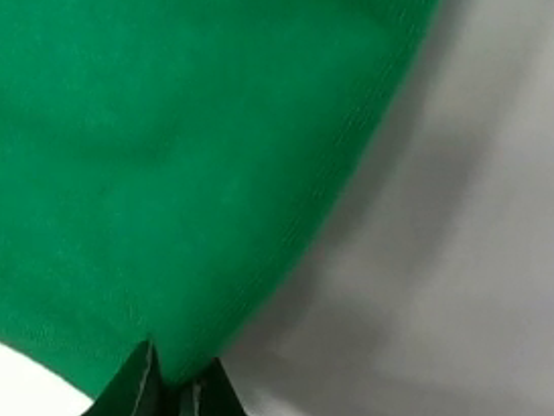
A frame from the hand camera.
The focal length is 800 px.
### So how far away from us is the spot at pixel x=189, y=53 in this picture?
[A] 0.12 m
[B] 0.06 m
A

### distance camera the spot at pixel x=421, y=378
[A] 0.13 m
[B] 0.05 m
[C] 0.22 m
[D] 0.08 m
A

### The spot at pixel x=84, y=17 is how far from the spot at pixel x=161, y=208?
[A] 0.01 m
[B] 0.03 m
[C] 0.02 m
B

### Find the depth of the spot at pixel x=234, y=128.
[A] 0.07 m
[B] 0.03 m
[C] 0.12 m
[D] 0.04 m
C

### Distance from camera: which is greater, the spot at pixel x=84, y=17 or the spot at pixel x=528, y=67?
[A] the spot at pixel x=528, y=67
[B] the spot at pixel x=84, y=17
B

### i need the depth for the spot at pixel x=161, y=208
[A] 0.29 m
[B] 0.14 m
B

### Compute the depth of the spot at pixel x=341, y=47 in camera coordinates.
[A] 0.11 m
[B] 0.08 m
[C] 0.15 m
A

### Please give distance of the spot at pixel x=528, y=67 from the spot at pixel x=421, y=378.
[A] 0.05 m
[B] 0.08 m
A

